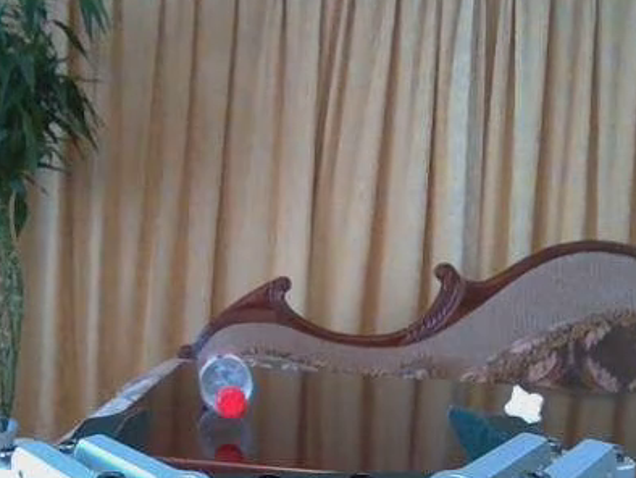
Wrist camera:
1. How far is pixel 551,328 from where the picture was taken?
I'd estimate 200.1 cm.
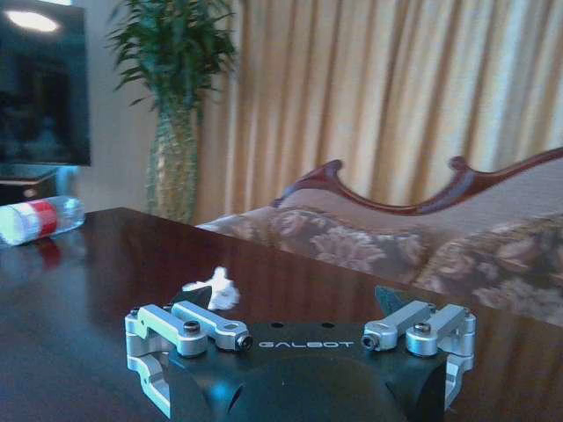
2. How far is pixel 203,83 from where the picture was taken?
I'd estimate 201.8 cm.
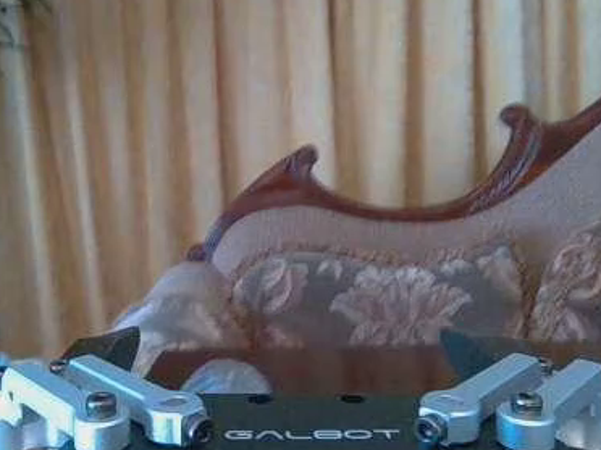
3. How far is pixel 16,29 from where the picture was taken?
I'd estimate 216.1 cm.
